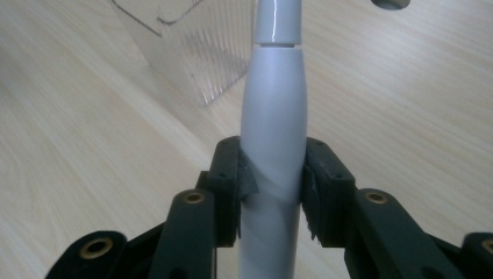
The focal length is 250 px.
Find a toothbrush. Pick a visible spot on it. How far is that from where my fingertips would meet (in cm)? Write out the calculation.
Where the fingertips would meet: at (266, 154), depth ≈ 11.2 cm
Toothbrush: at (272, 140), depth ≈ 8.3 cm
Forward = object depth - fingertip depth = 8.3 - 11.2 = -2.9 cm
Right of the fingertips ≈ 0.0 cm
Down from the fingertips ≈ -0.6 cm
Total distance = √(forward² + right² + down²) = √((-2.9)² + 0.0² + (-0.6)²) = 3.0 cm
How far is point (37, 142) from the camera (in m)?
0.261
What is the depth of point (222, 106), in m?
0.262
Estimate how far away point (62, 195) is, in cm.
23.2
